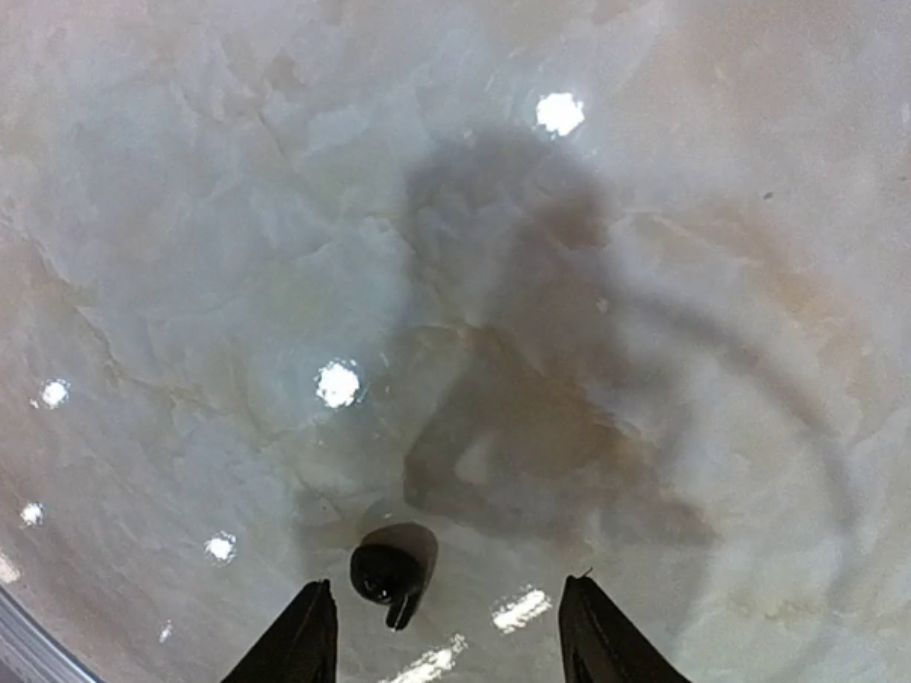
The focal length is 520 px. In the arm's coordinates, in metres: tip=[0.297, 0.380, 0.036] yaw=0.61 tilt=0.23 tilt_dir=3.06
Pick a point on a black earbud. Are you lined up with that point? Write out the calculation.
Black earbud: pixel (387, 576)
Going straight down, the gripper lands at: (465, 532)
Offset right in the image ≈ -0.018 m
Offset up in the image ≈ -0.010 m
Image right, in the arm's axes = (cos(yaw), sin(yaw)) = (cos(0.61), sin(0.61)) = (0.820, 0.573)
Image up, in the arm's axes = (-sin(yaw), cos(yaw)) = (-0.573, 0.820)
Move = offset right × image right + offset up × image up = -0.018 × (0.820, 0.573) + (-0.010) × (-0.573, 0.820) = (-0.009, -0.019) m
Goal = tip + move = (0.297, 0.380) + (-0.009, -0.019) = (0.288, 0.361) m
Length of the move = √((-0.009)² + (-0.019)²) = 0.021 m
Lined up (within 0.02 m)? 0.021 ≥ 0.02, so no
